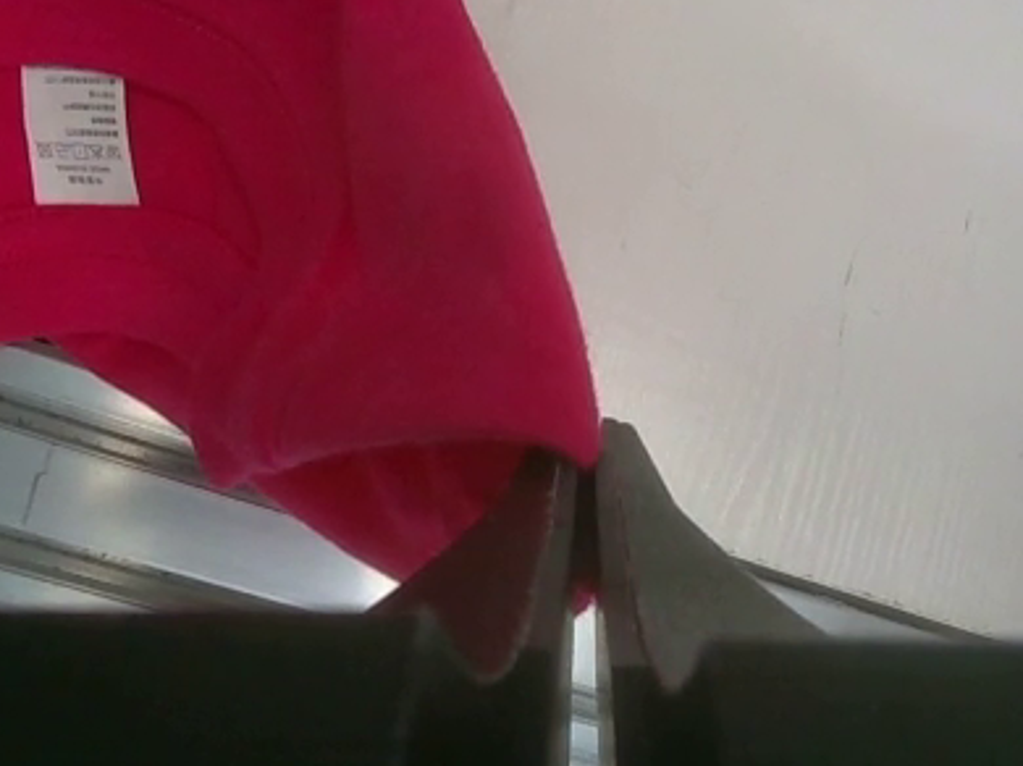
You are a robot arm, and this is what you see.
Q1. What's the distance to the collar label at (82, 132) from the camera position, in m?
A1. 0.222 meters.

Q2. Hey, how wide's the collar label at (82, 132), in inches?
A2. I'd say 0.8 inches.

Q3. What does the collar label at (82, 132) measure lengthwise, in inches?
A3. 1.2 inches or so.

